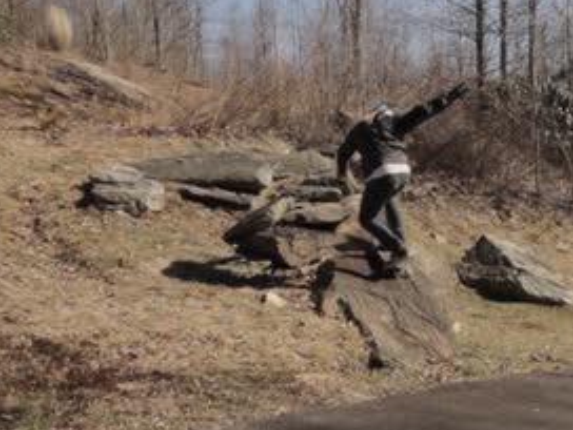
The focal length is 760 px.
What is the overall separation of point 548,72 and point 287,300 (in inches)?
532

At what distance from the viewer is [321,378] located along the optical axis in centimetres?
641

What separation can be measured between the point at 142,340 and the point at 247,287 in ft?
7.56

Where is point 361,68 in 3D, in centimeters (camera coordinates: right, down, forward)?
(178, -342, 1791)

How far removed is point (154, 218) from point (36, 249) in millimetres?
2040

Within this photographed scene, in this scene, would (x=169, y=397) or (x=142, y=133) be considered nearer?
(x=169, y=397)

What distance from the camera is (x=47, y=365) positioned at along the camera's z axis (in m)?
6.09

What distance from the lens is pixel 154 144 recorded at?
14872mm

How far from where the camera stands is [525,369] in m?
7.49

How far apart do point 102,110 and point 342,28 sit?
6429mm

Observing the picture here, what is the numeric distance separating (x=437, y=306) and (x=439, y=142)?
1014cm

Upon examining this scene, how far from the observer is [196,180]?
12.7 m

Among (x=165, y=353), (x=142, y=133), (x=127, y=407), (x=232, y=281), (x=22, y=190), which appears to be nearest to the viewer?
(x=127, y=407)

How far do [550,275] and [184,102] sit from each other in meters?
9.70

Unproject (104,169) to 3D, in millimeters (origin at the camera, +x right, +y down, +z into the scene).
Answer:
(-2707, -673, 12309)

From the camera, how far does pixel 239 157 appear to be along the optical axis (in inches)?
513

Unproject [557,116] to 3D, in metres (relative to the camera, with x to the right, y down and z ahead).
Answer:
(6.64, -2.44, 17.99)

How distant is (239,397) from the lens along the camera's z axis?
5.77 m

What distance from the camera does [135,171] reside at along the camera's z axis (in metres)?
12.2

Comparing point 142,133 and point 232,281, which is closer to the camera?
point 232,281

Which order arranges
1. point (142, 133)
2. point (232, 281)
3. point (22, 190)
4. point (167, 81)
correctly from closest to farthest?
point (232, 281)
point (22, 190)
point (142, 133)
point (167, 81)

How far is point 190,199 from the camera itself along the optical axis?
12378 mm
